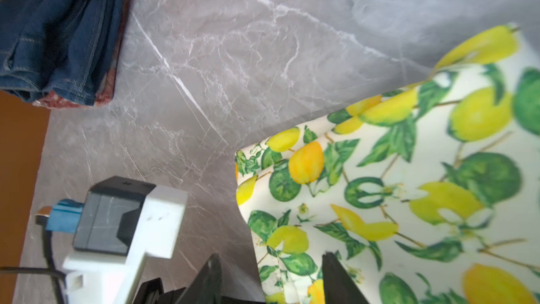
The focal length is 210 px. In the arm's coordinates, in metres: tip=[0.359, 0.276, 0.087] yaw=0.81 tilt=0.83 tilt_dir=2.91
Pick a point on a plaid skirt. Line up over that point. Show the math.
Plaid skirt: pixel (106, 95)
Going straight down, the gripper lands at: (300, 246)
Gap right in the image ~ -0.323 m
Gap up in the image ~ 0.173 m
Image right, in the arm's axes = (cos(yaw), sin(yaw)) = (cos(0.81), sin(0.81)) = (0.689, 0.724)
Image up, in the arm's axes = (-sin(yaw), cos(yaw)) = (-0.724, 0.689)
Move = gap right * image right + gap up * image up = -0.323 * (0.689, 0.724) + 0.173 * (-0.724, 0.689) = (-0.348, -0.115) m
New position = tip + move = (0.359, 0.276) + (-0.348, -0.115) = (0.011, 0.161) m
Distance to move = sqrt((-0.348)**2 + (-0.115)**2) = 0.367 m
Already lined up (within 0.02 m)? 0.367 >= 0.02, so no
